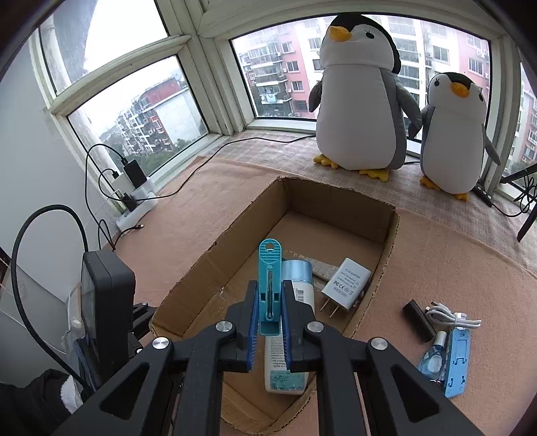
> Please work out how wide the teal clip at pixel (269,262) is.
0.5 in.
> length the teal clip at pixel (269,262) please
2.2 in.
> What's the as-the-crow-flies distance from the box at pixel (336,200) to the charger at pixel (346,281)?
4.1 in.
> What depth would a depth sensor at the camera report for the teal clip at pixel (269,262)?
4.4 in.
> The black cylinder at pixel (417,320) — depth?
6.4 in.
